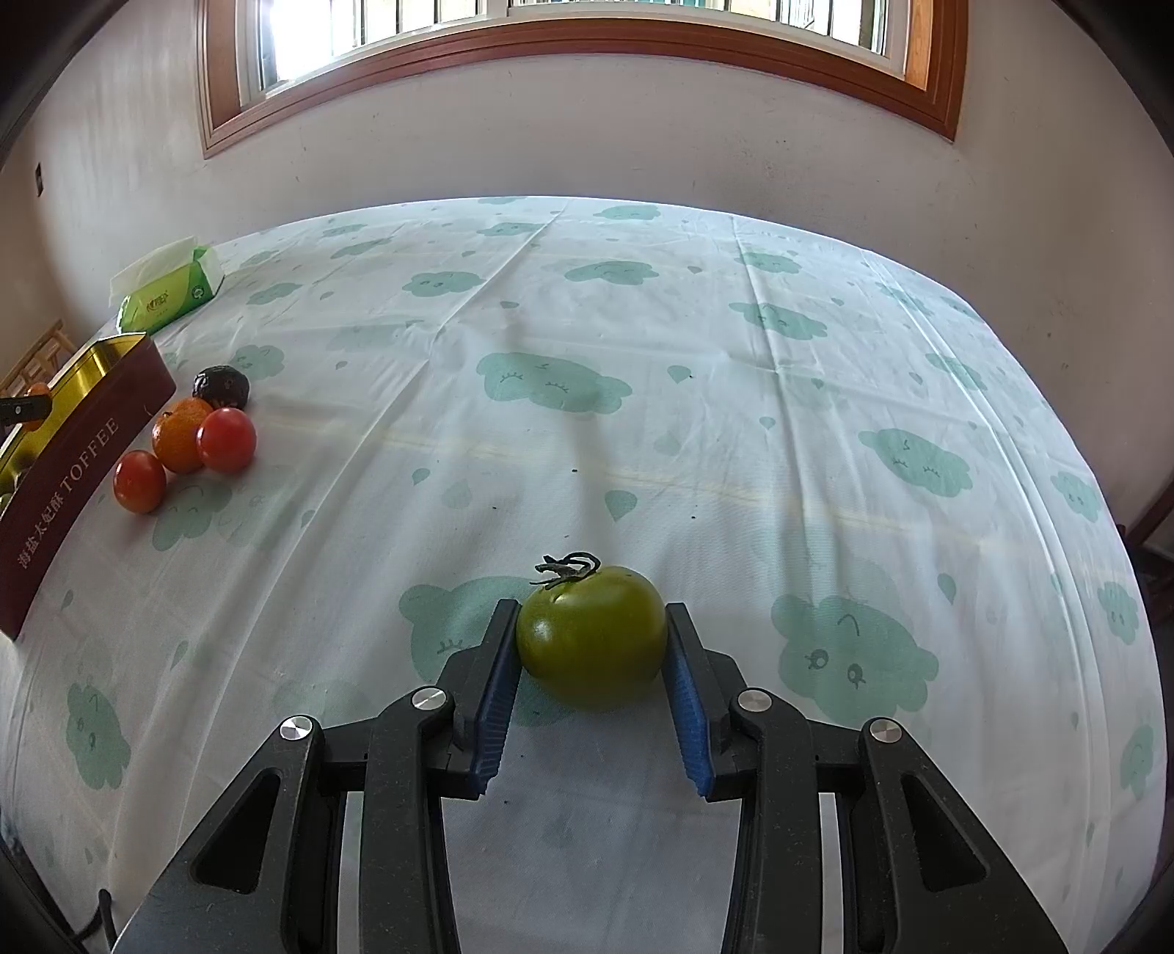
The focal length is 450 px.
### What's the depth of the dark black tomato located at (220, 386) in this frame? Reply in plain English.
The dark black tomato located at (220, 386) sits about 17.3 cm away.

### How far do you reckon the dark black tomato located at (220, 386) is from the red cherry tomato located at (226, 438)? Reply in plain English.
~5.1 cm

